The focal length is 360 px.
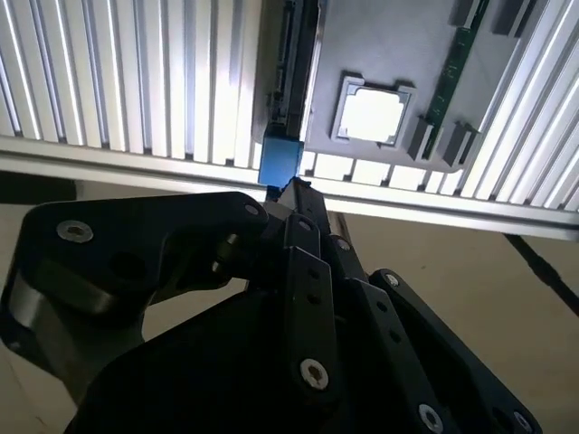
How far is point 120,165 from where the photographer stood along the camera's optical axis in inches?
14.37

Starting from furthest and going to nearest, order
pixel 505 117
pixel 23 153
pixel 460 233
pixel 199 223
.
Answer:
pixel 460 233
pixel 23 153
pixel 505 117
pixel 199 223

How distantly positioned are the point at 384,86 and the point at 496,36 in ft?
0.31

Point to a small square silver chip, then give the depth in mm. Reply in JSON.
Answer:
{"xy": [373, 114], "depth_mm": 311}

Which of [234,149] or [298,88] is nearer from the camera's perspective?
[298,88]

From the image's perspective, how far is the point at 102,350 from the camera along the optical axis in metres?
0.07

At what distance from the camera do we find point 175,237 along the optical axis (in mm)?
90

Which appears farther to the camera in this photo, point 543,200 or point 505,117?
point 543,200

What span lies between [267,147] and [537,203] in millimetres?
342

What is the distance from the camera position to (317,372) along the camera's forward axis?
66 millimetres

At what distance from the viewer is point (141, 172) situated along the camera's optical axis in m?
0.37

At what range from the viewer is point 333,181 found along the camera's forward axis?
0.37 meters

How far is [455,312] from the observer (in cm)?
144.9

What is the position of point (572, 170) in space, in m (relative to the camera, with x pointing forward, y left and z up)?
(0.358, -0.287, 0.045)

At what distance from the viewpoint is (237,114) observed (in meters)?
0.33

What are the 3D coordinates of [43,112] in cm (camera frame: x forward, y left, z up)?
(33.5, 23.1, 9.7)

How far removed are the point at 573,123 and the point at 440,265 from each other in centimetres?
116.3

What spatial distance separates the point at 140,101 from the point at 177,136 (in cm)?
4.5
